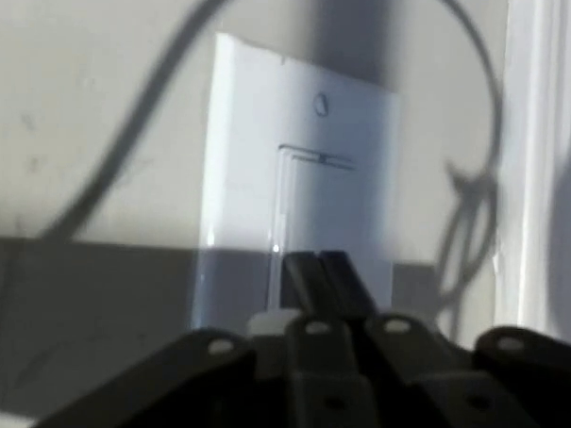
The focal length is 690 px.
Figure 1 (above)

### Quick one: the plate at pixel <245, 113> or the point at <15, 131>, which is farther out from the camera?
plate at pixel <245, 113>

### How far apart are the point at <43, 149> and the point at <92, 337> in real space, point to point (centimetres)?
4.7

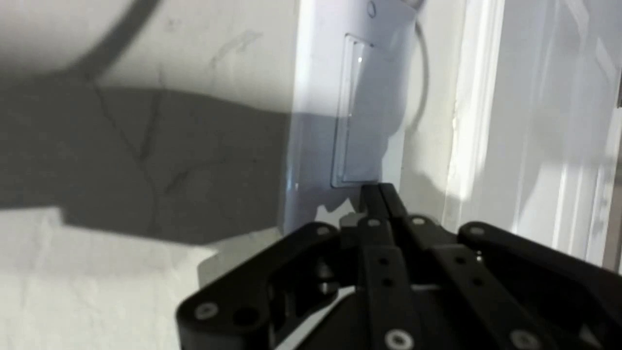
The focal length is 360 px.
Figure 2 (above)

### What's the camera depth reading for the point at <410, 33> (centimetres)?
18.5

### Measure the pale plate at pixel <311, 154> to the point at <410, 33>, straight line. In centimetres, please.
9.3

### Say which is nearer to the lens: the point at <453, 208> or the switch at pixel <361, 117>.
switch at pixel <361, 117>

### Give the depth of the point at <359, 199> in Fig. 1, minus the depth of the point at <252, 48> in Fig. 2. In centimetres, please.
9.9

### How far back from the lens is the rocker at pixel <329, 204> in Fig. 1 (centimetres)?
21.5

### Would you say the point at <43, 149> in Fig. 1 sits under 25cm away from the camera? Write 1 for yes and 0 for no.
1

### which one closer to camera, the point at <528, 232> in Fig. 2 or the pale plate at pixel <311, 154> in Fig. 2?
pale plate at pixel <311, 154> in Fig. 2

